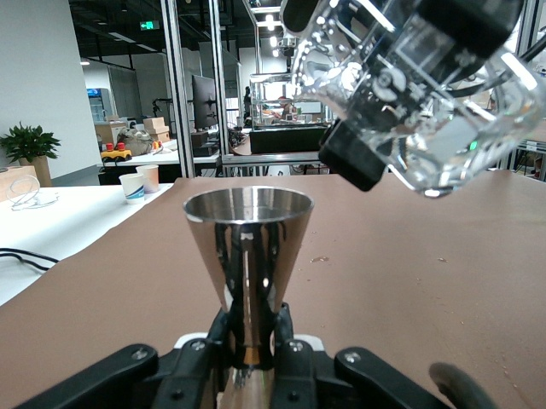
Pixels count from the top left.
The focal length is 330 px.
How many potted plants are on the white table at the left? There is one potted plant.
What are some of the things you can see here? Metal jigger, gripper, paper cups, plant, cardboard boxes
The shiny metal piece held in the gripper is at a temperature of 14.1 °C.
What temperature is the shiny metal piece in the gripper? It is at 14.1 °C.
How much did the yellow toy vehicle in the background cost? Can't tell from the photo
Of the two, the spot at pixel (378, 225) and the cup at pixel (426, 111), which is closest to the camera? The cup at pixel (426, 111) is in front.
